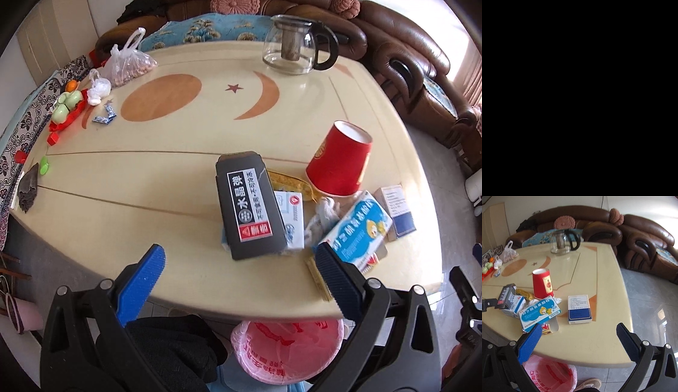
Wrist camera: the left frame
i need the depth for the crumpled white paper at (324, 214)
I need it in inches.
I'd estimate 7.9 in.
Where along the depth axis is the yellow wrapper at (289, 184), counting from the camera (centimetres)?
Depth: 22.4 cm.
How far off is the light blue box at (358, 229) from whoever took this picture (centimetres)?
18.0 cm or so.
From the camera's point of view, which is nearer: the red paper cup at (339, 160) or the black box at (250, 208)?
That's the black box.
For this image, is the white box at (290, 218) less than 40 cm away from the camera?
Yes.
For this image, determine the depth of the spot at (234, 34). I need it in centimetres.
Roughly 73.4 cm from the viewpoint.
